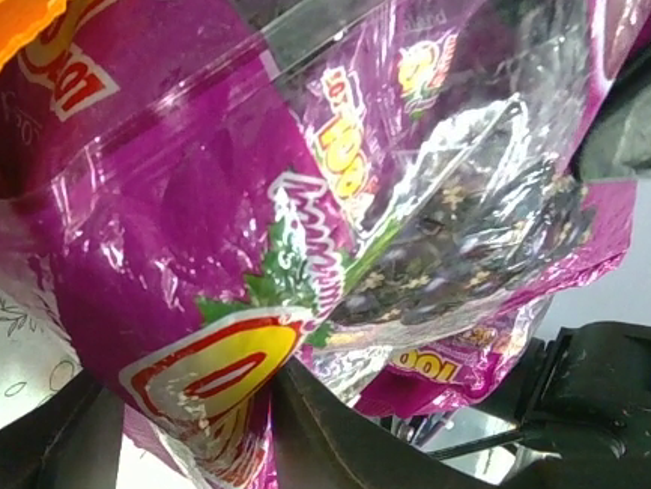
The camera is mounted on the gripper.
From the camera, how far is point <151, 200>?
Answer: Approx. 3 inches.
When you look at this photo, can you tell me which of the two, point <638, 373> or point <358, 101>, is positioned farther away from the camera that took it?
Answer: Point <638, 373>.
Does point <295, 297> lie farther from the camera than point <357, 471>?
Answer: Yep.
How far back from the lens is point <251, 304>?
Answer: Approx. 4 inches.
